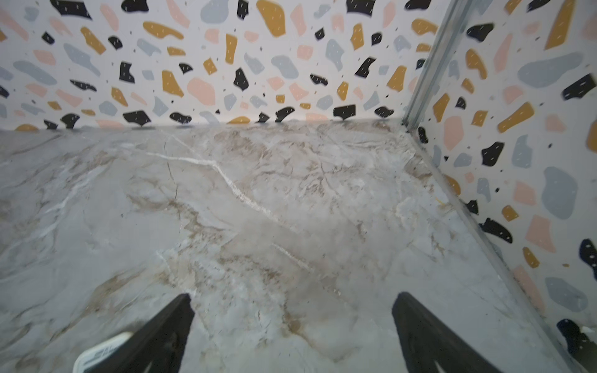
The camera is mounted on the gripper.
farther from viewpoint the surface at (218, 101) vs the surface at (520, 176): surface at (218, 101)
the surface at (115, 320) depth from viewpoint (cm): 23.9
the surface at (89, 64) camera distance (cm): 41.7
